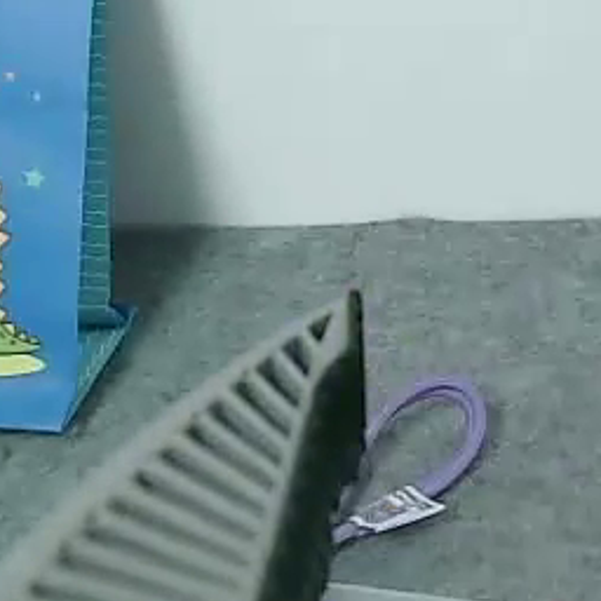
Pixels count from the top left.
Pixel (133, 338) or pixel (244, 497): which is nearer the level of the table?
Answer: pixel (133, 338)
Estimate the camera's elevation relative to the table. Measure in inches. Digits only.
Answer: 13.3
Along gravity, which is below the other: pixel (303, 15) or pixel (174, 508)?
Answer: pixel (303, 15)
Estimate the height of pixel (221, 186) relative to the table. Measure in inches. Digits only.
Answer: 1.0
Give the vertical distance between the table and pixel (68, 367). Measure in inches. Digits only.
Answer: 1.0
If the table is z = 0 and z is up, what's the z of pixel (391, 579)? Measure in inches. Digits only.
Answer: 0.0
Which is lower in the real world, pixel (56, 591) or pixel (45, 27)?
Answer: pixel (45, 27)
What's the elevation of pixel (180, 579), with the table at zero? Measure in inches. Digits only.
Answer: 10.4
